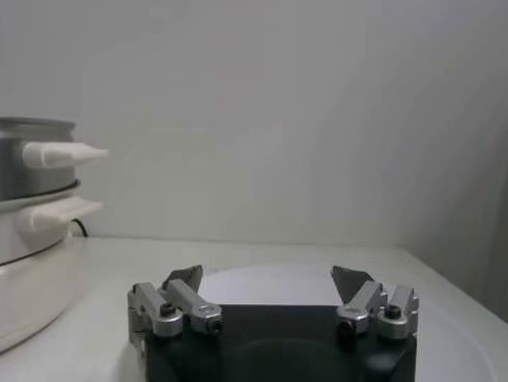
Query: How far is the cream handle at 49,215 from me, looking through this camera? A rough figure will do.
Result: Approx. 31 cm.
Query: Compute the real length of the cream handle at 49,215. A rough figure will do.
Result: Approx. 9 cm.
